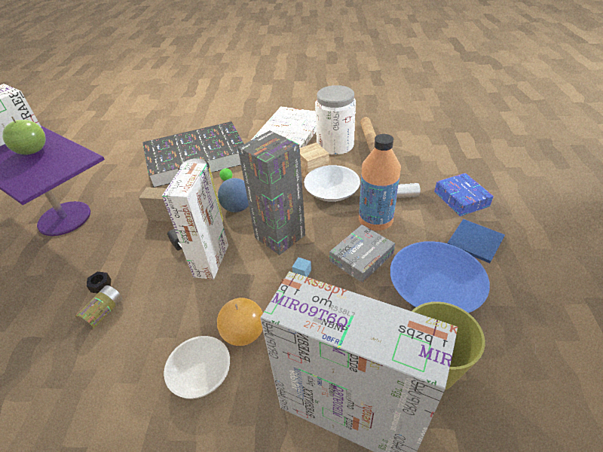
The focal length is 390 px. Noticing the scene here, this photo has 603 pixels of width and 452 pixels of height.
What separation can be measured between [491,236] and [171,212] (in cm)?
53.5

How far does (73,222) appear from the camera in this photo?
0.770m

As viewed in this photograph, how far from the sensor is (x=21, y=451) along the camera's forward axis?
0.475 metres

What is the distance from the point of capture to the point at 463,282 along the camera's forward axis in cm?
61.3

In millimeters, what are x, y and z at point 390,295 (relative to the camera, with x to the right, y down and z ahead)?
(139, 109, 612)

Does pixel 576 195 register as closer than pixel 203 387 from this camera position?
No

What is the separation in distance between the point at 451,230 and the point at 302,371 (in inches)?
17.32

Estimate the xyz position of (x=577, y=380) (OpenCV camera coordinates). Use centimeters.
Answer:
(35.5, 19.8, 50.1)

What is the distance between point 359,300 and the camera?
0.363m

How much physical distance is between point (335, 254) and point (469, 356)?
0.254 metres

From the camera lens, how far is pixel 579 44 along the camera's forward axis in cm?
130.7

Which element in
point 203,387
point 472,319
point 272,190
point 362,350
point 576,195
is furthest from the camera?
point 576,195

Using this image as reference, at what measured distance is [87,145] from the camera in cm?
100.0

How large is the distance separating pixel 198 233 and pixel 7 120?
441 millimetres

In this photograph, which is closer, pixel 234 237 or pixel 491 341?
pixel 491 341

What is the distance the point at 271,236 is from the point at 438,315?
0.297 m

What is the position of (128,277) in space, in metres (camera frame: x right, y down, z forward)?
(-0.296, 0.088, 0.669)

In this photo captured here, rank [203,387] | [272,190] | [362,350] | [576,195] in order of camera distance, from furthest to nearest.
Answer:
[576,195] > [272,190] > [203,387] > [362,350]

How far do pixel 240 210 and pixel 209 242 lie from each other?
0.486 ft

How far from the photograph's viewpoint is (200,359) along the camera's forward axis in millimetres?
546

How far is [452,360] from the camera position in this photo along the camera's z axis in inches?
20.52

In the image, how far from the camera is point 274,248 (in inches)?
27.01

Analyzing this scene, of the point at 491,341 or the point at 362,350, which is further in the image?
the point at 491,341
